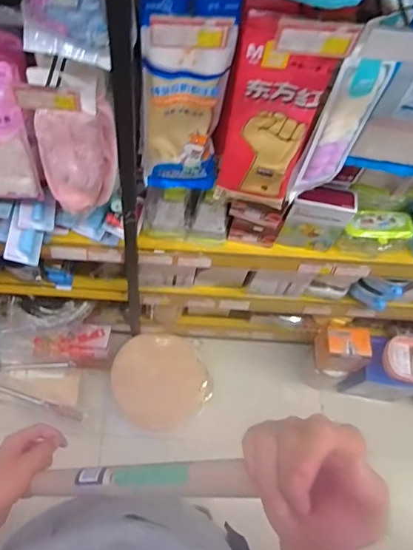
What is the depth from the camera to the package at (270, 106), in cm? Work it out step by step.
Edges: (279, 15), (236, 197)
Real size parallel to the image plane ≈ 31.6 cm
Size in the image = √((279 - 236)² + (197 - 15)²) = 187 px
Focal length ≈ 440 px
Depth = focal length × real size / size in the image = 440 × 31.6 / 187 = 74.4 cm
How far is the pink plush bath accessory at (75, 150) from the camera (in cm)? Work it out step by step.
Edges: (75, 111), (75, 214)
Real size parallel to the image plane ≈ 20.4 cm
Size in the image = 214 - 111 = 103 px
Depth = focal length × real size / size in the image = 440 × 20.4 / 103 = 87.1 cm
